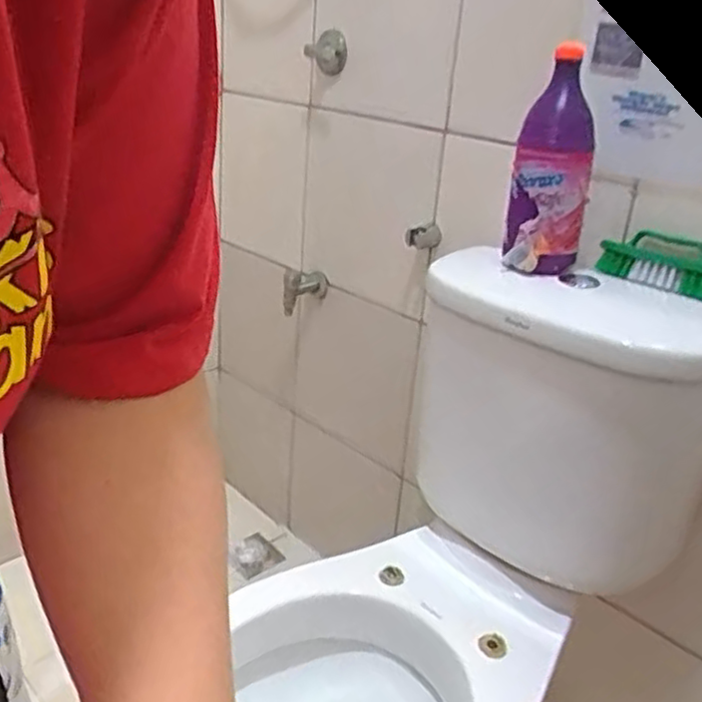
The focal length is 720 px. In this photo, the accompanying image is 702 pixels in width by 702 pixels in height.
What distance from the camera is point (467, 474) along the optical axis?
34.45 inches

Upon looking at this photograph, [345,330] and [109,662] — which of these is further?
[345,330]

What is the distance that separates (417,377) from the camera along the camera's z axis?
1.11m

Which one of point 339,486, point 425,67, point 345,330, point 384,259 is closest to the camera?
point 425,67

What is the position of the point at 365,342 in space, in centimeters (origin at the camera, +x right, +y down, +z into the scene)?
(2.4, -1.4, 118.0)

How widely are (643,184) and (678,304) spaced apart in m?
0.13

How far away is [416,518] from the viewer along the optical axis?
1.19 meters

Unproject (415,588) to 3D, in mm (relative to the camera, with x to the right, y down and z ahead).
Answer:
(76, 283, 856)

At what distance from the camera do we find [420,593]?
847mm

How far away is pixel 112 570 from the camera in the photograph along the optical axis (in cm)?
27.1

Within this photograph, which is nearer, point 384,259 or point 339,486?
point 384,259

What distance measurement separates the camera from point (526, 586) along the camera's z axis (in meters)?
0.86

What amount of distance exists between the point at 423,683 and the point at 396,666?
39 millimetres

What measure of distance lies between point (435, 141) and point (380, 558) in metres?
0.56

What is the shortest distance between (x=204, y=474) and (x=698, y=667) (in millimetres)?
914

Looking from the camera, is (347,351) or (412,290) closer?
(412,290)

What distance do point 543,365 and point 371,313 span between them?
1.523ft

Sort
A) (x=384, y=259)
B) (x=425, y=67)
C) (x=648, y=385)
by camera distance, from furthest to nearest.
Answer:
(x=384, y=259)
(x=425, y=67)
(x=648, y=385)

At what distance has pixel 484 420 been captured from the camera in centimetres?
81.6

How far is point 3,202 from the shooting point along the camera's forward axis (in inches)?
7.48

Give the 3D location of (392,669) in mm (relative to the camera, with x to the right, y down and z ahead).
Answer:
(49, 379, 857)

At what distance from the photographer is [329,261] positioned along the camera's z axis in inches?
46.90

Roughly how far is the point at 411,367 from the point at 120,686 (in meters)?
0.88
